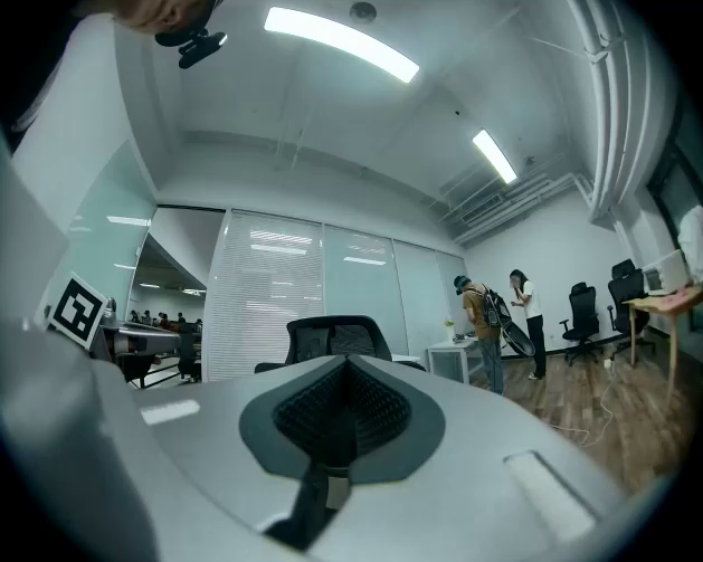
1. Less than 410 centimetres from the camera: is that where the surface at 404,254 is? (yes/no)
Yes.
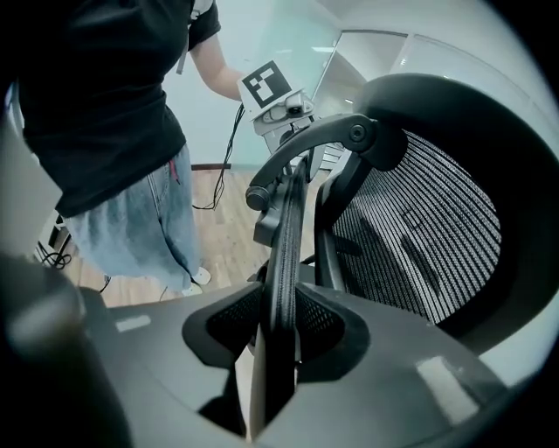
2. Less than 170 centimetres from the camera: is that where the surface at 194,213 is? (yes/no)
Yes.
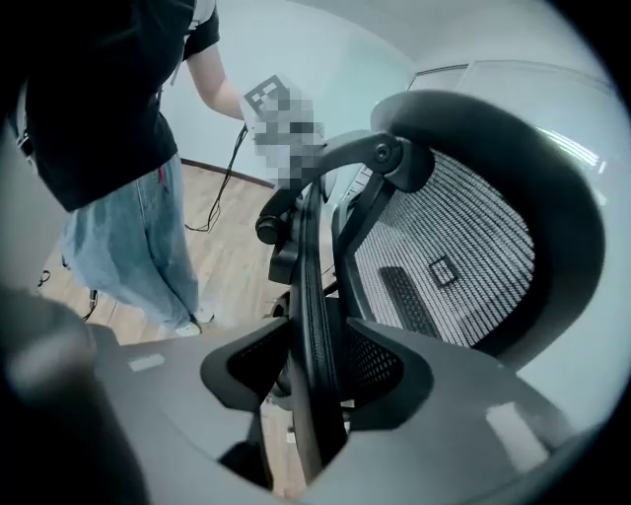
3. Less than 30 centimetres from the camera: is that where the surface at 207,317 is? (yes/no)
No.
